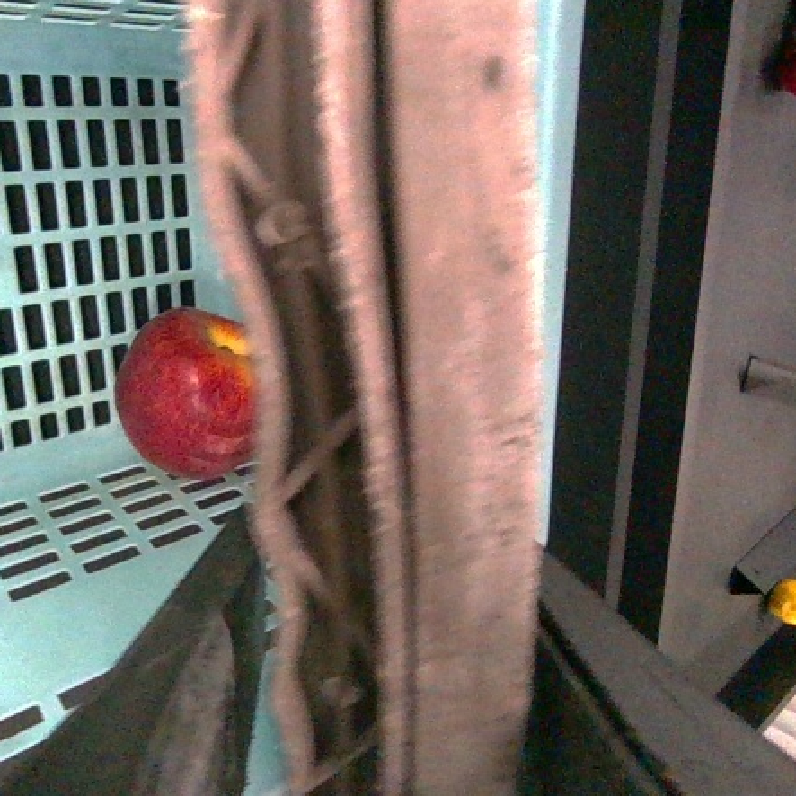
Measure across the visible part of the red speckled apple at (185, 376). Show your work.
Physical span: about 8.3 cm
Edge pixels: (185, 308), (185, 478)
Span in pixels = 478 - 308 = 170 px
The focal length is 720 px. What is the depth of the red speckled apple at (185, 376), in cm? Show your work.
Distance = focal length * physical span / span in pixels = 720 * 8.3 / 170 = 35.2 cm
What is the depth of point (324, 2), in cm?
6.4
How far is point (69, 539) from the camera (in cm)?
31.9
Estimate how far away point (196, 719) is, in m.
0.065
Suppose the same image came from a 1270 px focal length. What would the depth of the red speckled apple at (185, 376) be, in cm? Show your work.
Distance = focal length * physical span / span in pixels = 1270 * 8.3 / 170 = 62.0 cm
